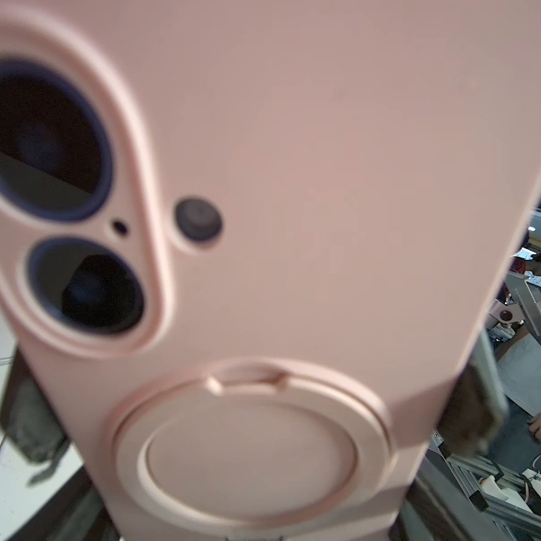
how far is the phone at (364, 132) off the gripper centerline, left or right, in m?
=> 0.014 metres right
